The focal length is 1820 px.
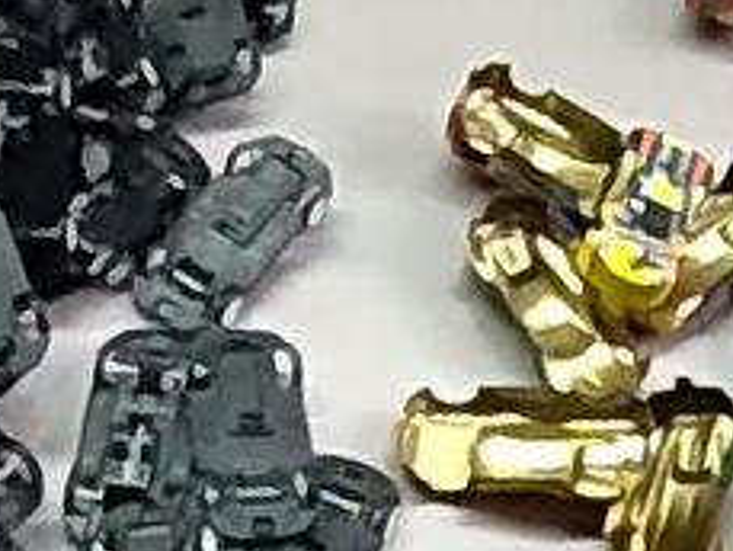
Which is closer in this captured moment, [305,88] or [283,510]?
[283,510]

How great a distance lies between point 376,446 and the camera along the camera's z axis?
0.471 meters

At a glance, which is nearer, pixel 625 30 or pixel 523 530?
pixel 523 530

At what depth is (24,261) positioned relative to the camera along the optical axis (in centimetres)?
46.7

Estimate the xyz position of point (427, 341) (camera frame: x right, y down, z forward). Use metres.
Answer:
(0.017, 0.018, 0.498)

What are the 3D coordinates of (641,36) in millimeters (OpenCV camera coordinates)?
(87, -76, 573)

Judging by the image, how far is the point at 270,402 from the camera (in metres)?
0.467

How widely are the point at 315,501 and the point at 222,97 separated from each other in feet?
0.454

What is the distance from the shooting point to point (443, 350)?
0.497m

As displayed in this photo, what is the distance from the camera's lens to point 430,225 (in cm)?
52.1

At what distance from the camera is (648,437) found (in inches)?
18.49

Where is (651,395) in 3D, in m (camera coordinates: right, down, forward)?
(0.075, 0.031, 0.478)

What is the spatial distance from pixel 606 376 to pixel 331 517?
0.287 feet

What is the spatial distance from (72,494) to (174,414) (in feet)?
0.108

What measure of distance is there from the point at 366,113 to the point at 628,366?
0.114 meters

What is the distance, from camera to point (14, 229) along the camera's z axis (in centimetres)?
46.8

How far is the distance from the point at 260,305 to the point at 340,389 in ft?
0.115

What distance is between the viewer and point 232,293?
1.623 ft

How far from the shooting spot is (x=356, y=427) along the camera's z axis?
0.472m

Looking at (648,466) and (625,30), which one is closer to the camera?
(648,466)

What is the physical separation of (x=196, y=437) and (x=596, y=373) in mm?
109
